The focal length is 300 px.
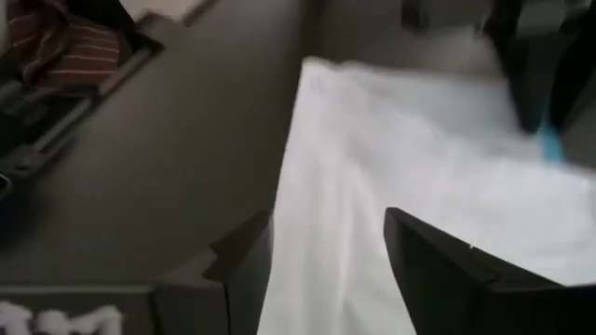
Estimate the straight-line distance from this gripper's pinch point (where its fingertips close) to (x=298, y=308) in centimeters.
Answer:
6.6

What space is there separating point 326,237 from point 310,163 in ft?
0.152

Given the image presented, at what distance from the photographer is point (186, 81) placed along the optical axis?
8.09 inches

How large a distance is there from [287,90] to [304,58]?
33 millimetres

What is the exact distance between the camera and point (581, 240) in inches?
6.81

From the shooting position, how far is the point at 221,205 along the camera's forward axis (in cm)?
17.0

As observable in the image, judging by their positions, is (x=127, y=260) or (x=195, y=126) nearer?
(x=127, y=260)

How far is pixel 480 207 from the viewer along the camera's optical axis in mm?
179

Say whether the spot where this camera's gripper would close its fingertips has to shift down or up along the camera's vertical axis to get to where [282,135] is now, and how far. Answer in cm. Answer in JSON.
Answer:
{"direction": "up", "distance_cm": 4.0}

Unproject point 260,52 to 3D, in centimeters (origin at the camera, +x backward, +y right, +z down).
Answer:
(-22.1, -2.8, -8.6)

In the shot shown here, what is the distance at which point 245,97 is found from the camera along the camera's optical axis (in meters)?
0.203

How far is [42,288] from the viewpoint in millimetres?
35

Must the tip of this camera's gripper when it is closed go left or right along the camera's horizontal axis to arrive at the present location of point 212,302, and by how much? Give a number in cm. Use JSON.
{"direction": "left", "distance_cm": 2.5}

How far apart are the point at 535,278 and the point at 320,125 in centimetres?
15.1

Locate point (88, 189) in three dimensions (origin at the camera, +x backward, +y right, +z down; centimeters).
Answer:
(-16.9, -11.9, 1.2)

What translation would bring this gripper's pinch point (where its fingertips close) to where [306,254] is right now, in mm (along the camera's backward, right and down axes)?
(-52, -6, 28)

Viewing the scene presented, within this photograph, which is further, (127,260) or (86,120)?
(86,120)

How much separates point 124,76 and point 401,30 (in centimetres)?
21.2

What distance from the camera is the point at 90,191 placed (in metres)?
0.169

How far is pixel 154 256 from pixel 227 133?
0.269ft

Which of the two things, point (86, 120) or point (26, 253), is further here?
point (86, 120)

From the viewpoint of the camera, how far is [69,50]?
0.215 metres

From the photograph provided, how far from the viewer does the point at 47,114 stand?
0.588 feet

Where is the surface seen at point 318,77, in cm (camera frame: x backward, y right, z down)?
(-21.5, 1.5, -6.5)

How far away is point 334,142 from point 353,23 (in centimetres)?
11.3
